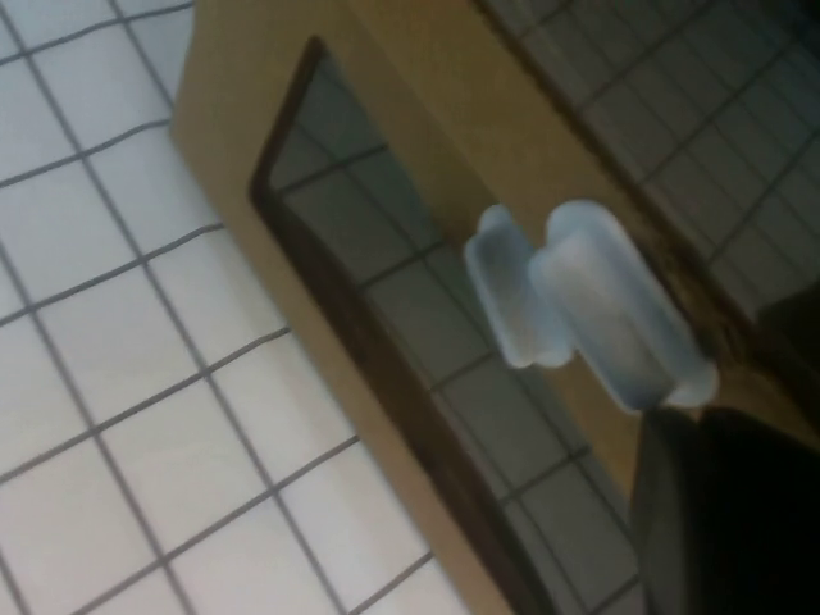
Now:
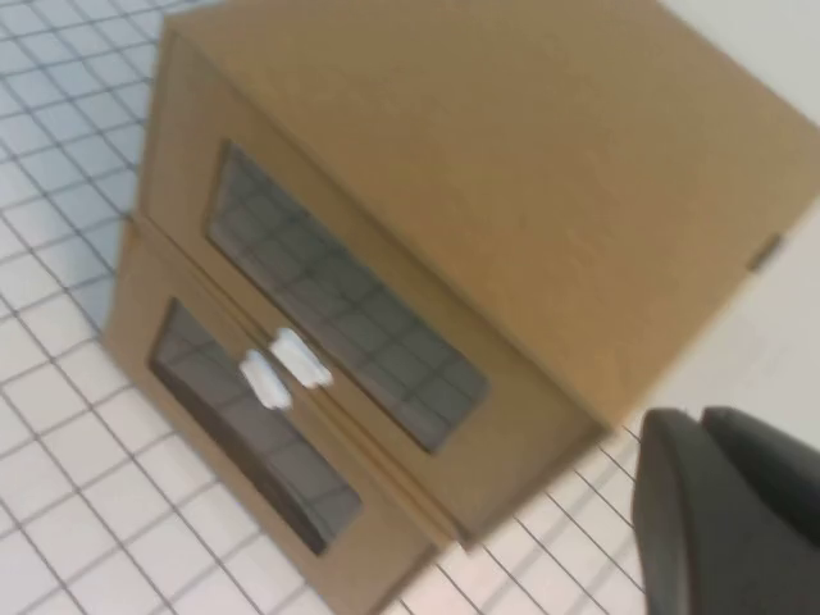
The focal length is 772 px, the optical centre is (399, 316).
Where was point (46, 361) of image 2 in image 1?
[73, 157]
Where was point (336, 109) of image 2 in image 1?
out of view
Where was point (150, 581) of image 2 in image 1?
out of view
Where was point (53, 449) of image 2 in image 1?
[57, 332]
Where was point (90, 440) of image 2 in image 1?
[130, 324]
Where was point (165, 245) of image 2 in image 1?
out of view
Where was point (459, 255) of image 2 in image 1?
out of view
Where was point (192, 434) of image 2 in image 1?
[320, 345]
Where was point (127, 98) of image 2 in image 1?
out of view
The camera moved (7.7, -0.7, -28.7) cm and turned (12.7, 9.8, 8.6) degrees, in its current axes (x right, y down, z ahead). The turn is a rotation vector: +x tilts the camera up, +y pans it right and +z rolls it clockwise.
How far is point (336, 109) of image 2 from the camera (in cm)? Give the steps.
Match in image 1: out of view, so can't triangulate
Depth ≈ 36.4 cm
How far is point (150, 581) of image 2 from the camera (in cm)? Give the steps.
Match in image 1: out of view, so can't triangulate
Depth ≈ 48.9 cm
